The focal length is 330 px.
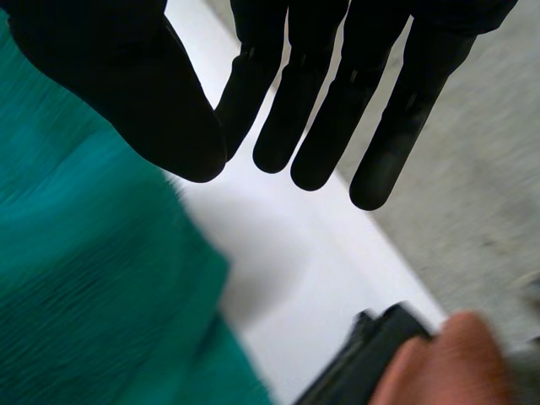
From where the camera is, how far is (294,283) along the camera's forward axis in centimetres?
24.9

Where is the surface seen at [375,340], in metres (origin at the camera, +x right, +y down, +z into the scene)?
(0.068, 0.088, 0.207)

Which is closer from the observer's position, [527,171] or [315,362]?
[315,362]

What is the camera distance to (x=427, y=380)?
152 mm

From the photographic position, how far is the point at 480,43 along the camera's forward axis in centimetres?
42.6

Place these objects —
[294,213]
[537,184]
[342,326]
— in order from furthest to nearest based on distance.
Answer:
[537,184]
[294,213]
[342,326]

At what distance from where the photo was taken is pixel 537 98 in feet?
1.319

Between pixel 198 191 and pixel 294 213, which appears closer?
pixel 198 191

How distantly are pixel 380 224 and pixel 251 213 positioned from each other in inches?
12.20

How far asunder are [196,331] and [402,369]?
0.115 m

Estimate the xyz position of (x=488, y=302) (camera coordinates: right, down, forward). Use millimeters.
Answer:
(301, 140, 447)

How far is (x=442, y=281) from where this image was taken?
474 millimetres

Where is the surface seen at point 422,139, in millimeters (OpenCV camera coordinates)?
(221, -86, 472)

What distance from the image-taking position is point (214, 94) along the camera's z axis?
366 mm

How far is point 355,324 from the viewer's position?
26.6 cm

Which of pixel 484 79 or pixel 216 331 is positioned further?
pixel 484 79

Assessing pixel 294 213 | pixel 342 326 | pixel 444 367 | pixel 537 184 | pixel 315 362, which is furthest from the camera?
pixel 537 184

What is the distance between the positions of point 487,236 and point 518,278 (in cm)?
6.3

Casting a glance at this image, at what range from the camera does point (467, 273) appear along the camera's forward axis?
457 millimetres

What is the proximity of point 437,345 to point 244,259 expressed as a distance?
12.4 cm

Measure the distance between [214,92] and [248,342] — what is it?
0.278m

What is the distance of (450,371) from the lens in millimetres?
153

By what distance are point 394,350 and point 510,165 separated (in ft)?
1.134
